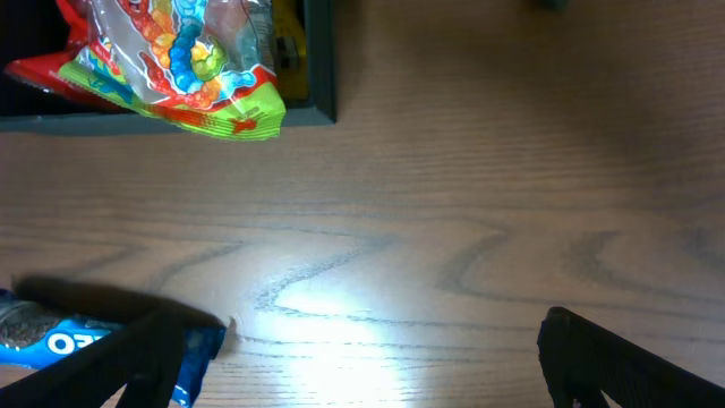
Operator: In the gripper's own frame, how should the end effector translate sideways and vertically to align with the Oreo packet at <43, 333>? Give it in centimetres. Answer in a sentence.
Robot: The gripper should go 22.1 cm left and 11.8 cm down.
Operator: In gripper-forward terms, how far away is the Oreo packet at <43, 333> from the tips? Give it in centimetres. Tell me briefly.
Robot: 11.9 cm ahead.
